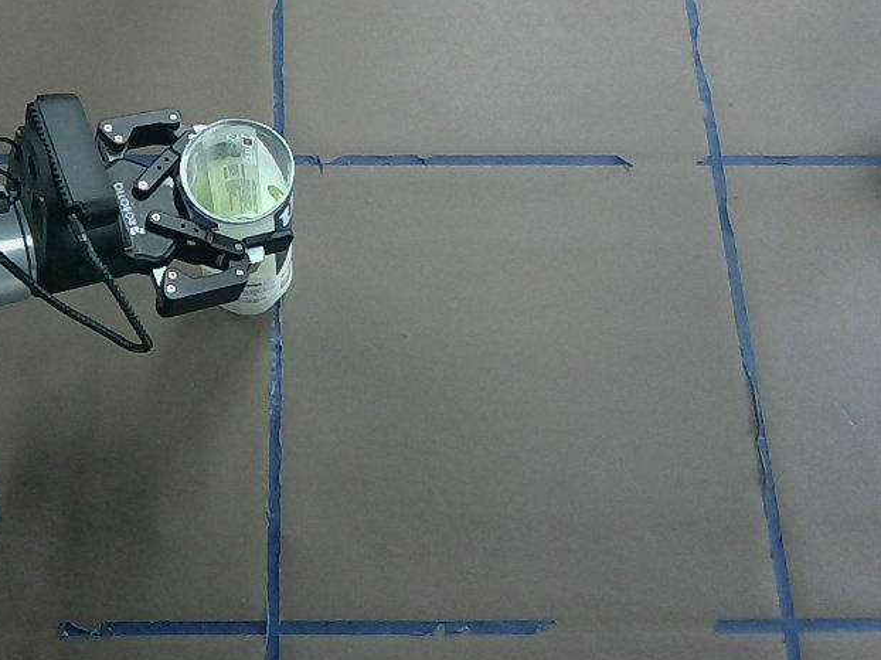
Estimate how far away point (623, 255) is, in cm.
86.5
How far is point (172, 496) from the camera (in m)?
0.793
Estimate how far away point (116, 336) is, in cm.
81.3
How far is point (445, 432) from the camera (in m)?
0.812
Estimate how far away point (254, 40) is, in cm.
94.1
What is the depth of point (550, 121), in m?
0.913
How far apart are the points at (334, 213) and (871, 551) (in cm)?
51.3
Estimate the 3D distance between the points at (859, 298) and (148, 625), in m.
0.655
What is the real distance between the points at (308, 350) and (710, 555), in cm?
35.7
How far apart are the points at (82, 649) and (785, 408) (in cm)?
59.7
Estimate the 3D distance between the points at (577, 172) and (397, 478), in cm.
32.5
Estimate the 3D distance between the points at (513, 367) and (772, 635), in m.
0.279
